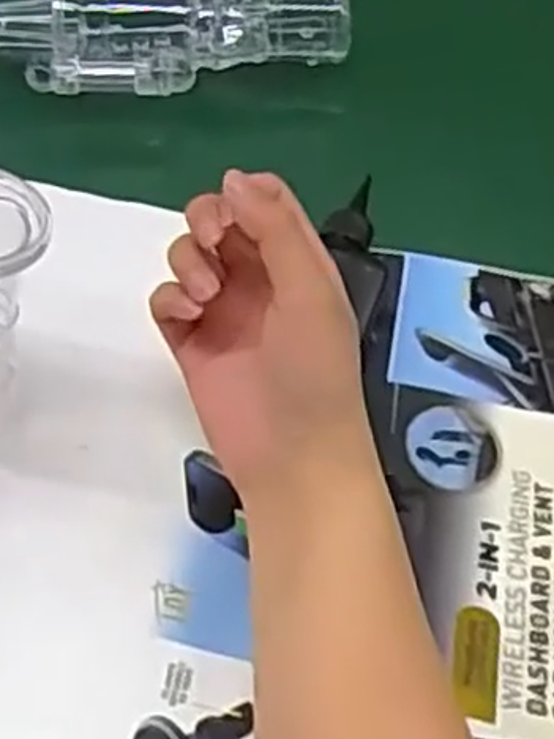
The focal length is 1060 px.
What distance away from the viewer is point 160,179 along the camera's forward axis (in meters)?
0.62

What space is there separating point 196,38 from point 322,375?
1.011 ft

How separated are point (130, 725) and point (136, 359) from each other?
165 mm

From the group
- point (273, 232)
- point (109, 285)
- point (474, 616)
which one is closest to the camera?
point (273, 232)

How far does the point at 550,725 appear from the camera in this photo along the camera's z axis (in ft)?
1.42

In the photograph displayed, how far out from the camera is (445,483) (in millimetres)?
485

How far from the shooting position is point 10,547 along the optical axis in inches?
18.12

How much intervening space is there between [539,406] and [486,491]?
0.05m

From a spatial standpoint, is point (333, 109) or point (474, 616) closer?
point (474, 616)

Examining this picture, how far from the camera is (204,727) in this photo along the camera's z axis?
42.6 cm

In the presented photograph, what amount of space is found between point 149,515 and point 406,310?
0.530 feet

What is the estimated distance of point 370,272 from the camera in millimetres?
530

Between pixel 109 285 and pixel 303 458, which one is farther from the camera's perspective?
pixel 109 285

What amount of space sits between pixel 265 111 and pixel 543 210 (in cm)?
19.9

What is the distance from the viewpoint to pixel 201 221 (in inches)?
16.63

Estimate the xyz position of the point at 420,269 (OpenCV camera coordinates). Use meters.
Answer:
(0.072, -0.052, 0.545)

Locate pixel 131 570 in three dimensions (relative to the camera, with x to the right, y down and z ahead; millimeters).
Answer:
(-61, 81, 455)

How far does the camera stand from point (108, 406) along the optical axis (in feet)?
1.64

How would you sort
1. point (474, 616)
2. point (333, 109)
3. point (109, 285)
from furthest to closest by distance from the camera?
point (333, 109) > point (109, 285) > point (474, 616)

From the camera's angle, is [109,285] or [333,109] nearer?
[109,285]

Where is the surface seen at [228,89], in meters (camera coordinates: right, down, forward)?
(-0.029, -0.172, 0.633)

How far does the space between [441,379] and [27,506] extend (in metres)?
0.20

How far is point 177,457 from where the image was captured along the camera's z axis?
0.48 m
